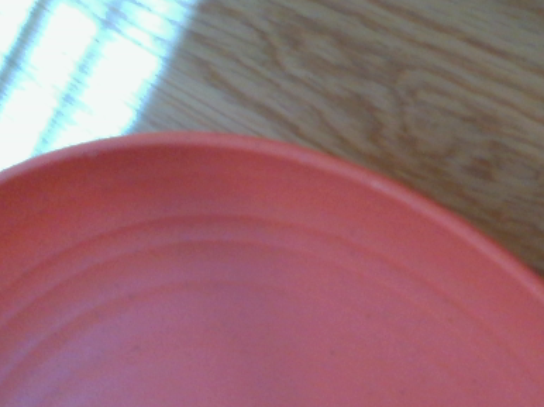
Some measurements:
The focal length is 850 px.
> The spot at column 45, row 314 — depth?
20.4 cm.
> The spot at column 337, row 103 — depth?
18.7 cm.
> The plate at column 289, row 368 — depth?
18.7 cm.
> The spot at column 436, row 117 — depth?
17.8 cm.
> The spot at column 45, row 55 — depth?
21.7 cm.
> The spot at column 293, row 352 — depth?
18.6 cm.
